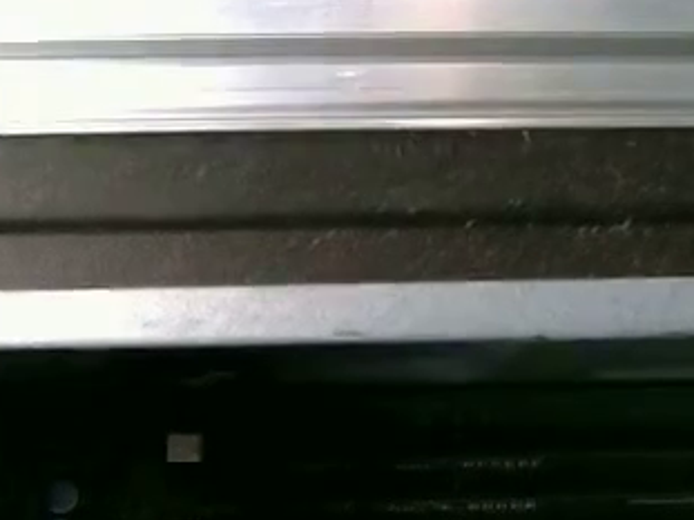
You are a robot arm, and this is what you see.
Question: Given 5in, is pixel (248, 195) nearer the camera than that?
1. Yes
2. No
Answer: 1.

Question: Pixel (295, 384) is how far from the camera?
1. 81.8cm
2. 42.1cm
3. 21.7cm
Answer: 3.

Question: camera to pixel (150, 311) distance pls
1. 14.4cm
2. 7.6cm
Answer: 2.

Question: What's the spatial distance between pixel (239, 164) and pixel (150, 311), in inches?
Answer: 0.6in

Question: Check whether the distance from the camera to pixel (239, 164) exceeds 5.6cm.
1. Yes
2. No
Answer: 1.

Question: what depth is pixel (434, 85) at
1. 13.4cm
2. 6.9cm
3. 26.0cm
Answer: 3.

